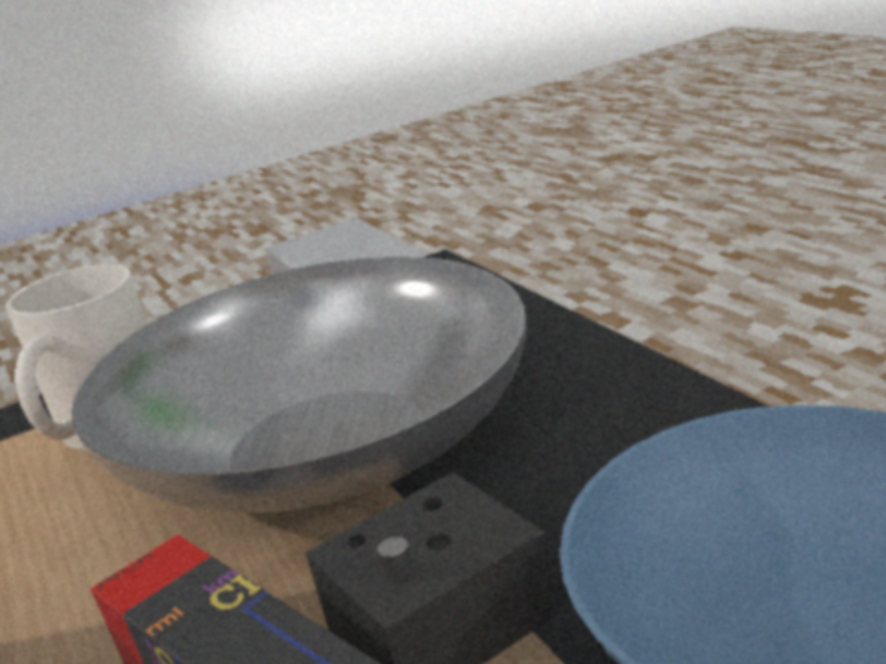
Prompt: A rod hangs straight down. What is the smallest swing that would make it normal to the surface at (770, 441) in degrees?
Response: ~57°

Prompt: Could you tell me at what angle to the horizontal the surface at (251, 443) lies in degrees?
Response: ~1°

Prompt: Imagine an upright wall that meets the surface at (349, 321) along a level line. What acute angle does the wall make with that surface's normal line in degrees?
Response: ~41°

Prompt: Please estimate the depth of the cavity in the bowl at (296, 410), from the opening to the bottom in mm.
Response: ~62 mm

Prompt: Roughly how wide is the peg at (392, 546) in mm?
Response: ~12 mm

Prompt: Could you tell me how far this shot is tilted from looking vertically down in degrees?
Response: ~65°

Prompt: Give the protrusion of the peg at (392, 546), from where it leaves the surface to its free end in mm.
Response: ~14 mm

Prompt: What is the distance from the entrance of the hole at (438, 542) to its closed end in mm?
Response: ~4 mm

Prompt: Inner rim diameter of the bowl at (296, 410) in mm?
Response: ~244 mm

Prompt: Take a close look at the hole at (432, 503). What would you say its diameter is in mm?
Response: ~10 mm

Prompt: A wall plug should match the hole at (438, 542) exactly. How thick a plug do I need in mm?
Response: ~11 mm

